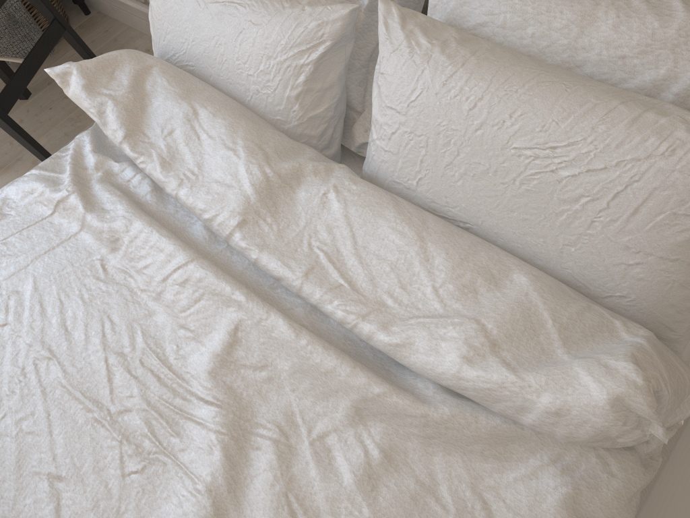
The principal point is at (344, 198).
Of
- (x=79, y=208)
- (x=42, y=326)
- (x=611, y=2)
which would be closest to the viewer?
(x=611, y=2)

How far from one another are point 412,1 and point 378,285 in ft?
1.71

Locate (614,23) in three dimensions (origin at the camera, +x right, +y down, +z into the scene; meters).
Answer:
(0.33, -0.21, 0.72)

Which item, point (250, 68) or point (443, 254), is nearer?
point (443, 254)

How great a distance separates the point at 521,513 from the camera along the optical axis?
2.10ft

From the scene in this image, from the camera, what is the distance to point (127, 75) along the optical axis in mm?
1079

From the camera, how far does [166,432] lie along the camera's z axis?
2.59 feet

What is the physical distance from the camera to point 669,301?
0.68 m

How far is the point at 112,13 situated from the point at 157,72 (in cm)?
146

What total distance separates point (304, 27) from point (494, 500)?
2.30 feet

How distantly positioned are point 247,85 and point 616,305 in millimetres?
674

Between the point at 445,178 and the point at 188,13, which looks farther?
the point at 188,13

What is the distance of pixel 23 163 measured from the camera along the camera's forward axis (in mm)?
1941

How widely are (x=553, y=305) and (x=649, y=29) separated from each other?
1.13 ft

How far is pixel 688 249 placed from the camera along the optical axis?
64 cm

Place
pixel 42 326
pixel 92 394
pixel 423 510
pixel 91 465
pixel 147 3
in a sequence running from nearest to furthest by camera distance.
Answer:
pixel 423 510, pixel 91 465, pixel 92 394, pixel 42 326, pixel 147 3

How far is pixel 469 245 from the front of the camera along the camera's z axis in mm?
765

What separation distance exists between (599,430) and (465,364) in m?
0.15

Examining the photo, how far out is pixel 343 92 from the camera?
1.01 meters

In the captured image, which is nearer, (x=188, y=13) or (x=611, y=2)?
(x=611, y=2)

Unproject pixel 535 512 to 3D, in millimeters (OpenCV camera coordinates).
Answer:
(204, 335, 636)

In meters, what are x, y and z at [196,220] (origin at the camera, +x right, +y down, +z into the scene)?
(-0.25, 0.04, 0.99)

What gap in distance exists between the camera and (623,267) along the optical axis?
2.25 ft
